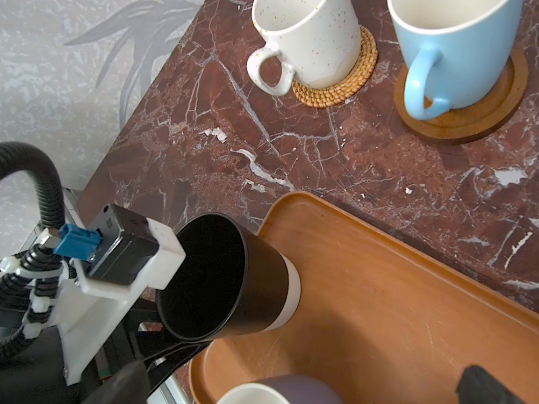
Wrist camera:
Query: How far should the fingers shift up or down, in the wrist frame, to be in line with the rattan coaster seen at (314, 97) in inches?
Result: up by 0.7
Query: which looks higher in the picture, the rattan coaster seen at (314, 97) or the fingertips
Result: the rattan coaster seen at (314, 97)
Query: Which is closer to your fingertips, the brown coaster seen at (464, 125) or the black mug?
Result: black mug
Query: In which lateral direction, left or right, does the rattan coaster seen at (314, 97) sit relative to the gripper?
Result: right
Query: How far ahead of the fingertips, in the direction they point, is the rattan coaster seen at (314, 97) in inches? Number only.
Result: 12.5
